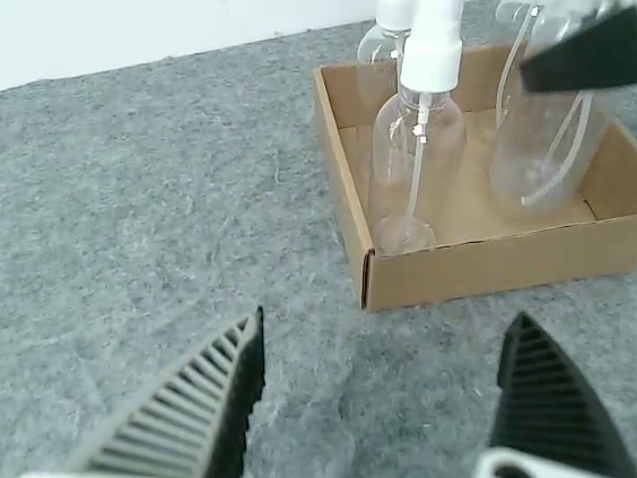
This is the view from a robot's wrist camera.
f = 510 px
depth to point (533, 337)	11.6 cm
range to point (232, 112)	35.6 cm
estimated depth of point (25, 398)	23.6 cm
